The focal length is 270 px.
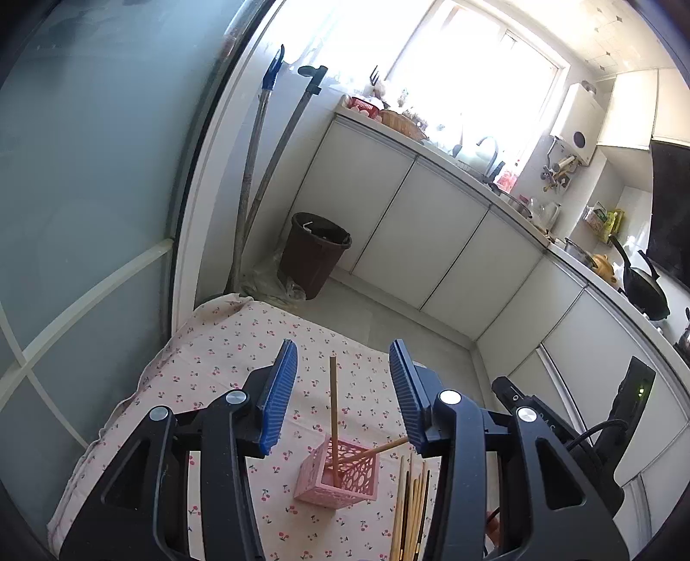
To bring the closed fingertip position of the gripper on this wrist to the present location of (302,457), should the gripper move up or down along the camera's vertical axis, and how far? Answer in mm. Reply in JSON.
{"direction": "down", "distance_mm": 231}

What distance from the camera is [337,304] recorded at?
121.3cm

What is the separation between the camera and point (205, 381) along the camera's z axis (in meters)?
0.363

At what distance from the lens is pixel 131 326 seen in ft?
0.913

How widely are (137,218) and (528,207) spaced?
1.773 meters

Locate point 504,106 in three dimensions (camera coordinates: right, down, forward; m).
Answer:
(1.087, -1.188, 1.268)

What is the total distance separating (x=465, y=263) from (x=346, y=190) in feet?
2.150

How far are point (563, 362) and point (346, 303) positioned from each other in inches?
39.18

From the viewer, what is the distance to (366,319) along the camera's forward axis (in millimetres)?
1227

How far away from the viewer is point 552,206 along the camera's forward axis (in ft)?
4.323

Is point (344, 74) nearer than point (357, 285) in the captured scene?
Yes

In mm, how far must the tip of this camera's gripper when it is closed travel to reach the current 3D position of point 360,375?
433

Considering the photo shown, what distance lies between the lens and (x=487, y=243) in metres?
1.118

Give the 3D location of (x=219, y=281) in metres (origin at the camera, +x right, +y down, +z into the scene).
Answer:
(-0.396, -0.002, 0.776)

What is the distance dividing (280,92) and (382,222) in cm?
75.9

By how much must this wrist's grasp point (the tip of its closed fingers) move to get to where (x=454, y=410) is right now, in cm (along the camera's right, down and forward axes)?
(3.2, 0.3, -6.4)

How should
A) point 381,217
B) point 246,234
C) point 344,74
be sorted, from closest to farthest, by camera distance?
1. point 246,234
2. point 344,74
3. point 381,217

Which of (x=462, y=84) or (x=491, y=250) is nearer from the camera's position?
(x=491, y=250)

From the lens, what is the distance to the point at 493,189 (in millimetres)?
1245

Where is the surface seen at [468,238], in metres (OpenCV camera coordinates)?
(0.575, -0.198, 1.128)

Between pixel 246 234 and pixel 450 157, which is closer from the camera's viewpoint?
pixel 246 234

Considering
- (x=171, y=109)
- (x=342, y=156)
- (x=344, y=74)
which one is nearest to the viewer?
(x=171, y=109)

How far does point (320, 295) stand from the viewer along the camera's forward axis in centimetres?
120.8

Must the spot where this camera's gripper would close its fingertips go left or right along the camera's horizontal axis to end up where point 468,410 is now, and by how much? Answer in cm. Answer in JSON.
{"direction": "right", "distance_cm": 3.7}

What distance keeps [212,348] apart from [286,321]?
0.187 m

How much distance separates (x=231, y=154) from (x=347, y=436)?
59.3 cm

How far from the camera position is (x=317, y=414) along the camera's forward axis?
0.414m
